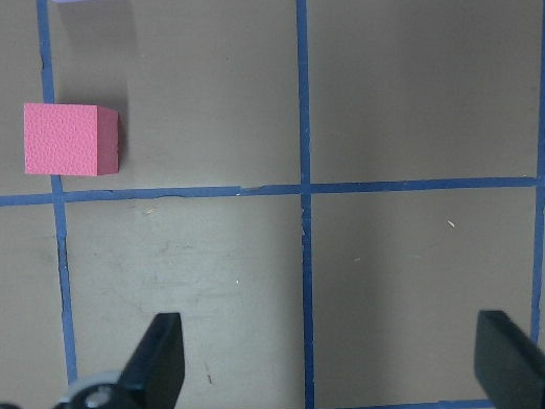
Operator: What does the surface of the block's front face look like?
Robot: It has a fine, dimpled texture, a bit like foam.
Operator: Say how far the red-pink block at (70, 139) is from pixel (344, 3).
Robot: 0.277 meters
Operator: Need the camera-distance difference: pixel (183, 226) minus the red-pink block at (70, 139).
Robot: 0.070 meters
Operator: Looking at this photo, what's the depth of pixel (427, 345)?
Robot: 0.503 meters
Operator: For pixel (170, 322) and pixel (344, 3), which is farther from the camera?
Robot: Pixel (344, 3)
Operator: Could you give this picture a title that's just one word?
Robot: Gridwork
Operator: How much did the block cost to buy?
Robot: Can't tell from the photo.
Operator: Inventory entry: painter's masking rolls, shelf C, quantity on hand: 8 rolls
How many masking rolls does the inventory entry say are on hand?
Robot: The entry lists 8 rolls on hand.
